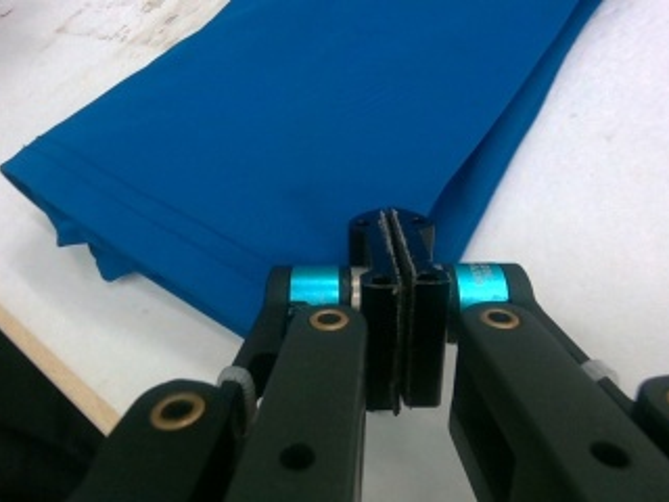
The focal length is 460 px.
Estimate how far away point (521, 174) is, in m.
0.136
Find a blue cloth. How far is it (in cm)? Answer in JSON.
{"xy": [333, 109], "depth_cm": 17.2}
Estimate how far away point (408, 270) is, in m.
0.085
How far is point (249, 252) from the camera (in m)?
0.138
